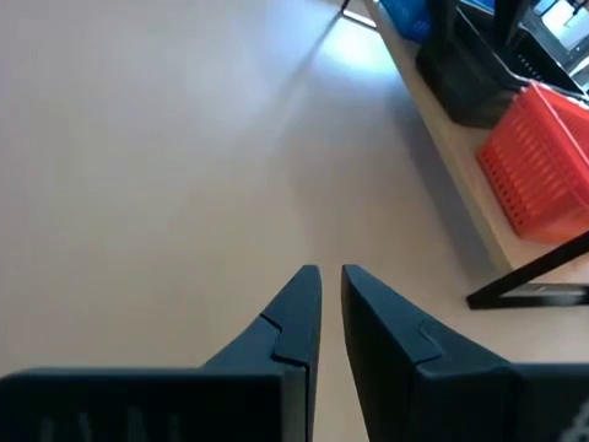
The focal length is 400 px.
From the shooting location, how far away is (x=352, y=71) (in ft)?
1.347

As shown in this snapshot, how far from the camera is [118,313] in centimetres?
19.1

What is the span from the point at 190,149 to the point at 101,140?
5.3 cm

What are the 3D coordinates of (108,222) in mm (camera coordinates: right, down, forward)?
(-98, 1, 214)

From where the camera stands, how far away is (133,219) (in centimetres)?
22.1

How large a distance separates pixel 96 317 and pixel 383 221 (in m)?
0.204

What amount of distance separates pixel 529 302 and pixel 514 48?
0.866 feet

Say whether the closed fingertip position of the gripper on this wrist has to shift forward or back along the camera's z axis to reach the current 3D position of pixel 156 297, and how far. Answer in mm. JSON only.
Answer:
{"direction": "forward", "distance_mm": 94}

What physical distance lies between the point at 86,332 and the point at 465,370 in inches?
6.85

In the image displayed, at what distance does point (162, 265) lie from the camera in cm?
21.3

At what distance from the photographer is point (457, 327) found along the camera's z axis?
10.96 inches

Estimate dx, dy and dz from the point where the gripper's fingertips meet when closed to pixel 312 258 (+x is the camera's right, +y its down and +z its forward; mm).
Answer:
(-2, 5, 149)

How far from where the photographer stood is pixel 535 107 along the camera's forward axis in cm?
28.1

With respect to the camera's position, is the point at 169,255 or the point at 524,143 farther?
the point at 524,143

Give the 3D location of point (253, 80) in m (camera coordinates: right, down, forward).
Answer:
(-0.034, -0.116, 0.333)

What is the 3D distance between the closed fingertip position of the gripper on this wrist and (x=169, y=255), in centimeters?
13.6

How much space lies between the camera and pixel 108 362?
0.585ft

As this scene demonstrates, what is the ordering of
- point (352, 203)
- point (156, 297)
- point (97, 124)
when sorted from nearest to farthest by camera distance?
1. point (156, 297)
2. point (97, 124)
3. point (352, 203)

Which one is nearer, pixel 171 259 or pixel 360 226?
pixel 171 259

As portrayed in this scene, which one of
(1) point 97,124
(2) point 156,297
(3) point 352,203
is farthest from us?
(3) point 352,203

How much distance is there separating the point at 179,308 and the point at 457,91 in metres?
0.289

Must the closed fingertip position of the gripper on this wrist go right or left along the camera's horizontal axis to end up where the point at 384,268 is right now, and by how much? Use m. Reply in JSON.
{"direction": "right", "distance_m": 0.049}

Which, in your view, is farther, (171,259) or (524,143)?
(524,143)

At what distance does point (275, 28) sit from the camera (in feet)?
1.279

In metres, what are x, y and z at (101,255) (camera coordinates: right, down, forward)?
(-0.096, 0.017, 0.203)

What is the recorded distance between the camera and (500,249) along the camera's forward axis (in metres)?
0.277

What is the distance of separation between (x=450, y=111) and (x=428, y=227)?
10.8 centimetres
